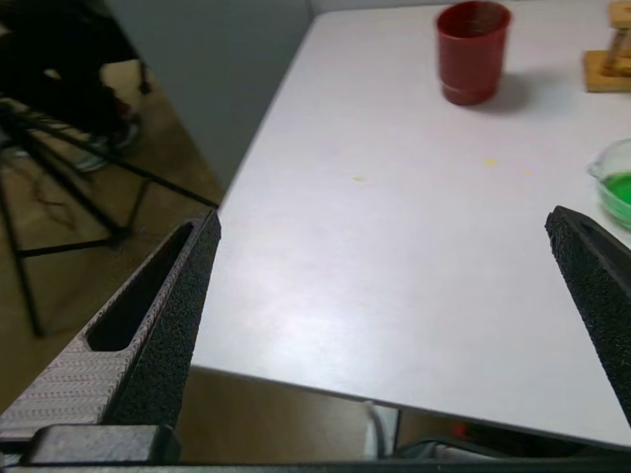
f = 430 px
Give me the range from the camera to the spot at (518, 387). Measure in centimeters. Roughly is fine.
31 centimeters, roughly.
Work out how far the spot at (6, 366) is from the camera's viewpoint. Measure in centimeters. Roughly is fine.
Roughly 141 centimeters.
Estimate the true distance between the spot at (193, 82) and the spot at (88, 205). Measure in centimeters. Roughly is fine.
Close to 77 centimeters.
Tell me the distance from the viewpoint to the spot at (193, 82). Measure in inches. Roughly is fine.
About 38 inches from the camera.
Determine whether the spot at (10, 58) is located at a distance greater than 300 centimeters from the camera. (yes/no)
no
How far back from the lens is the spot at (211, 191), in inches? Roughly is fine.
Its depth is about 66 inches.
